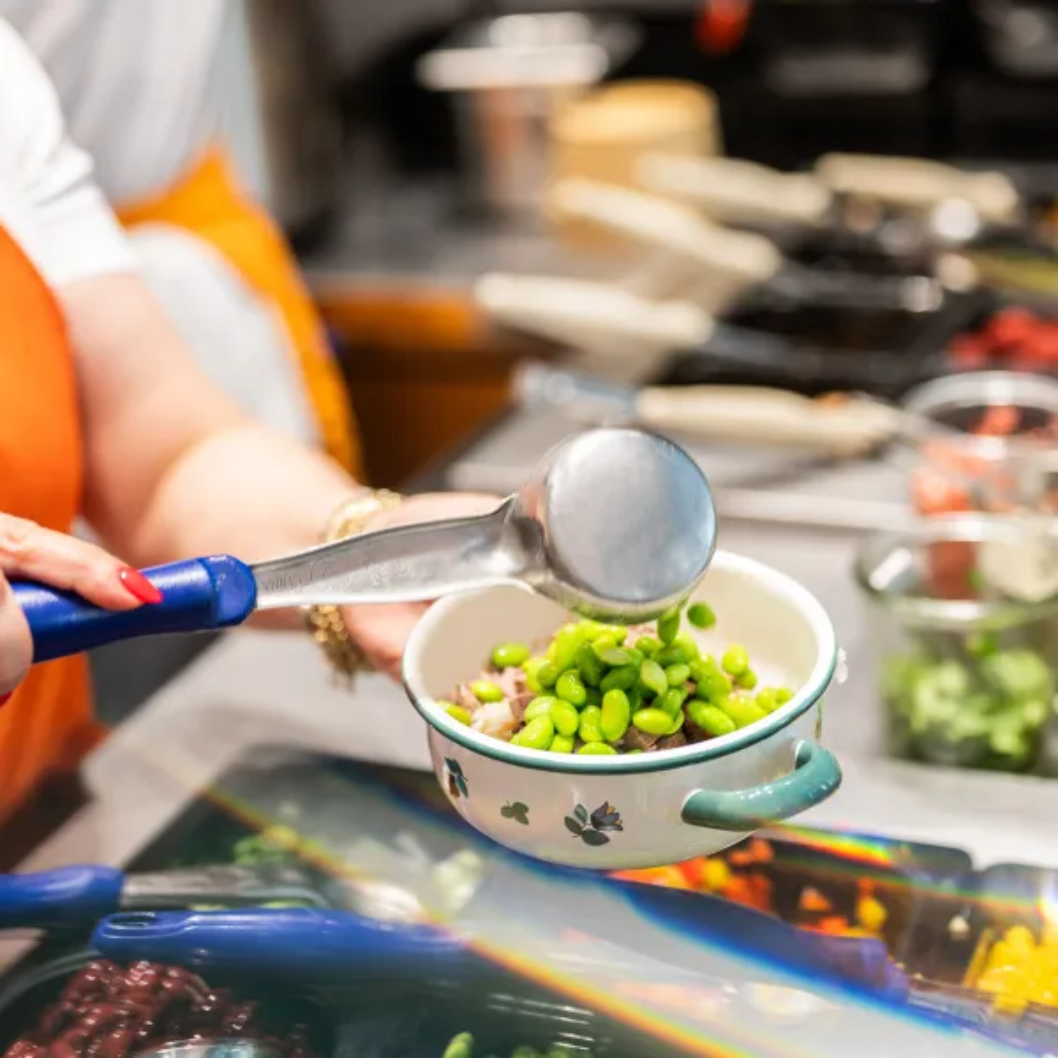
In reality, the enamel bowl at column 640, row 782 is 5 in wide.
The physical length of the gold bracelet at column 332, row 616 comes to roughly 3 in.
The nearer to the camera, of the metal ladle at column 533, row 540 and the gold bracelet at column 332, row 616, is the metal ladle.
